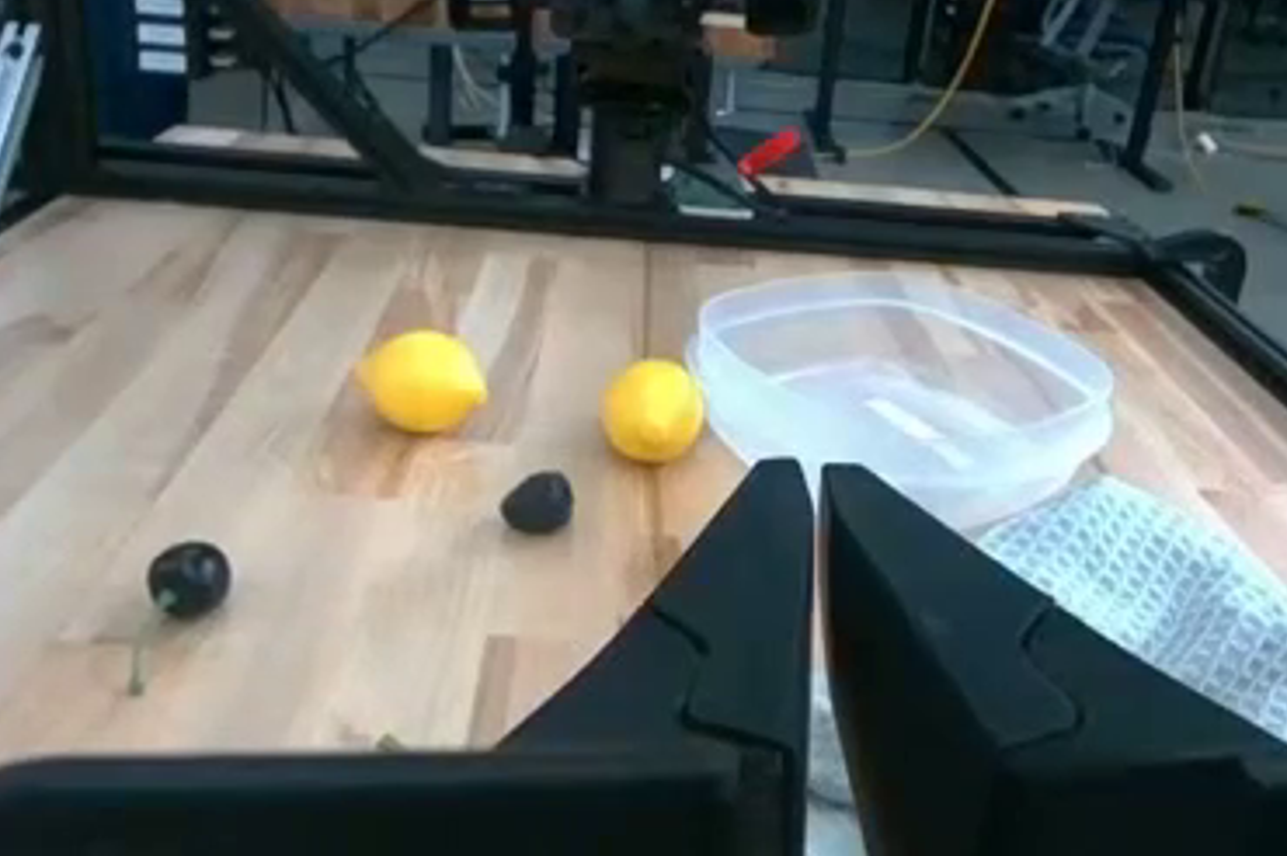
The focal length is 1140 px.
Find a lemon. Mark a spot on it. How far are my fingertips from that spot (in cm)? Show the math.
Where the fingertips would meet: pixel (840, 509), depth ≈ 10.9 cm
Lemon: pixel (415, 374), depth ≈ 47.3 cm
Ahead = object depth − fingertip depth = 47.3 − 10.9 = 36.4 cm
Right of the fingertips ≈ -14.2 cm
Down from the fingertips ≈ 0.6 cm
Total distance = √(ahead² + right² + down²) = √(36.4² + (-14.2)² + 0.6²) = 39.1 cm
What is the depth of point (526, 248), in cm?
71.0
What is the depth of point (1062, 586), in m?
0.357
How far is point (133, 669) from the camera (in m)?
0.340
